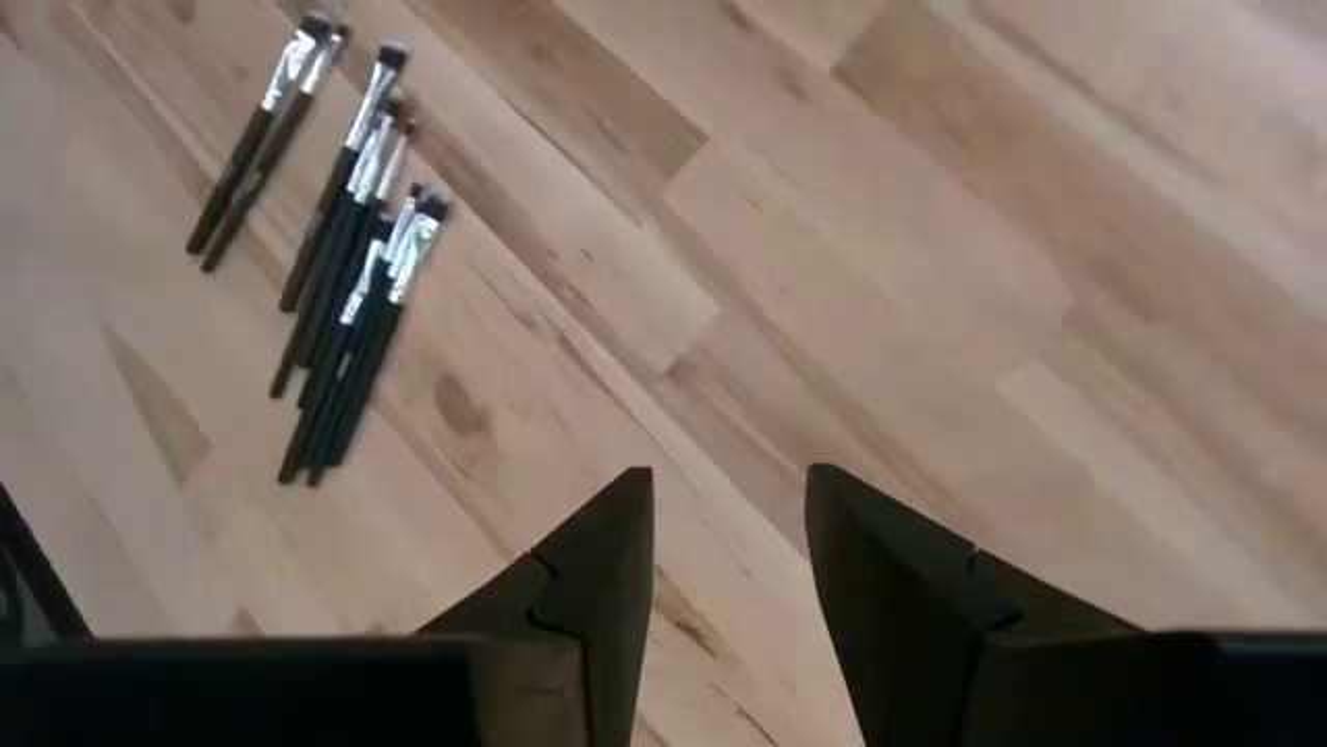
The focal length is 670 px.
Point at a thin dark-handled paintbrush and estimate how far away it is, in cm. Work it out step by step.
Location: (394, 52)
Edges: (287, 312), (398, 43)
Size in pixels = √((398 − 287)² + (312 − 43)²) = 291 px
True size ≈ 13.6 cm
Depth = focal length × true size / size in pixels = 670 × 13.6 / 291 = 31.3 cm
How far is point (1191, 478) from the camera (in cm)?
20.7
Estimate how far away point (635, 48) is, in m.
0.270
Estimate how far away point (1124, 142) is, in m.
0.215
